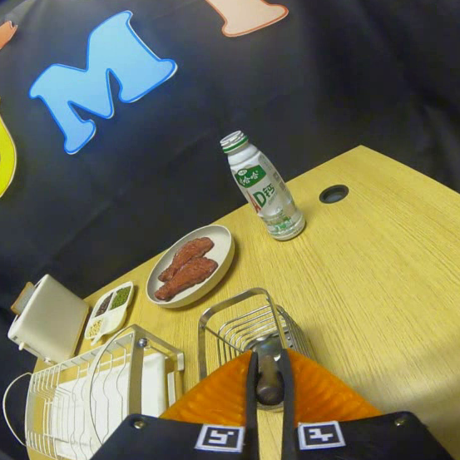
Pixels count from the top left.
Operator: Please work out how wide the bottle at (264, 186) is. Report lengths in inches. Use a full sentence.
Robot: The physical width of the bottle at (264, 186) comes out to 2.3 inches.
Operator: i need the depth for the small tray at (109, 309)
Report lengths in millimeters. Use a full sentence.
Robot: The small tray at (109, 309) sits 511 millimeters from the camera.
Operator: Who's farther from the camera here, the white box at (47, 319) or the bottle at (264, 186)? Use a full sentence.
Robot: Of the two, the white box at (47, 319) and the bottle at (264, 186), the farther is the white box.
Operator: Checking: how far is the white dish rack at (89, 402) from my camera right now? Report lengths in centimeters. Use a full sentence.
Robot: In this image, the depth of the white dish rack at (89, 402) is roughly 29.0 centimeters.
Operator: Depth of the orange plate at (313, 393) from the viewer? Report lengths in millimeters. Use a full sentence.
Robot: Measured from the camera, the orange plate at (313, 393) is 96 millimeters away.
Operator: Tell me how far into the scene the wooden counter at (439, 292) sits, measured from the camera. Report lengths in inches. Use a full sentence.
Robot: Along the camera's viewing axis, the wooden counter at (439, 292) is 8.6 inches out.
